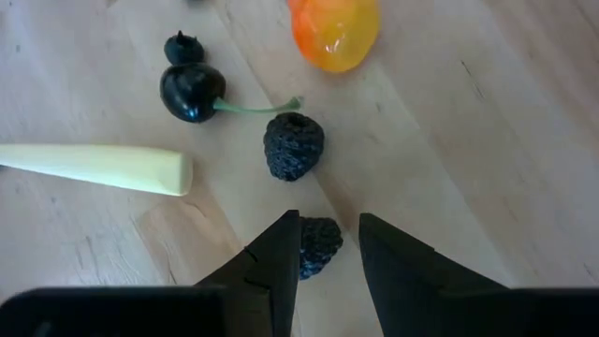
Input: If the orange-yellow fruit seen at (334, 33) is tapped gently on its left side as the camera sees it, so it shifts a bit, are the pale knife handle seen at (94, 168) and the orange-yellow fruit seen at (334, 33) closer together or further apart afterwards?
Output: Further apart
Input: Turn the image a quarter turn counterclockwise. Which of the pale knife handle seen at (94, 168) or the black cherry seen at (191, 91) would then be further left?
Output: The black cherry
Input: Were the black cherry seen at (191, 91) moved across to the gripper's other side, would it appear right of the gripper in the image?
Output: Yes
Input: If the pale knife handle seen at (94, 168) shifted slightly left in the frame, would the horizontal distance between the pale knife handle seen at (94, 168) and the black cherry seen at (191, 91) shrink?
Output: No
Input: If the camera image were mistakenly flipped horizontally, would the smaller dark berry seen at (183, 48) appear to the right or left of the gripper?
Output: Right
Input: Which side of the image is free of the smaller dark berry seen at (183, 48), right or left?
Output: Right
